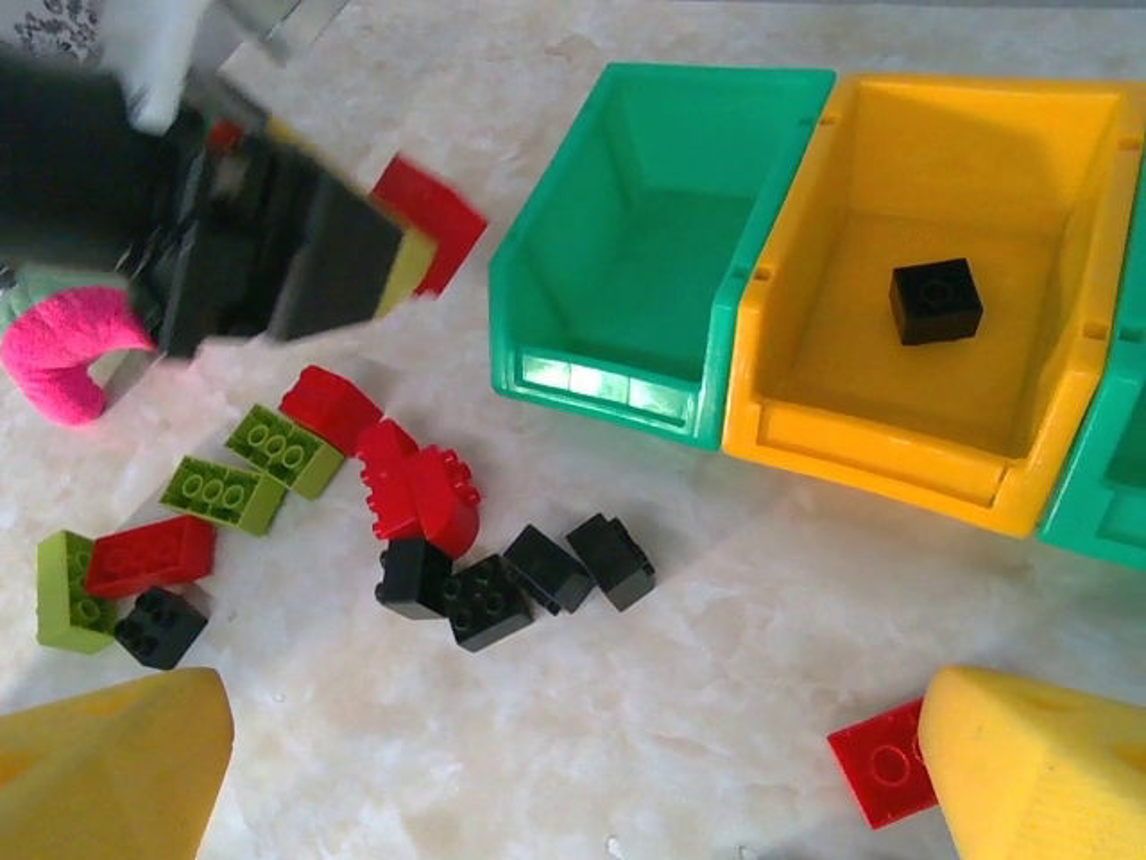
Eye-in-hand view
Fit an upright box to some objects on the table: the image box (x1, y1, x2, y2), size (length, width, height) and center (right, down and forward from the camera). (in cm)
- green toy brick: [226, 405, 344, 500], [7.1, 3.2, 2.3], [-16.2, 1.4, 40.1] cm
- green toy brick: [159, 457, 286, 536], [7.2, 3.2, 2.3], [-19.6, 3.8, 39.9] cm
- green plastic bin: [491, 64, 834, 450], [17.7, 11.6, 7.9], [4.4, -8.5, 35.4] cm

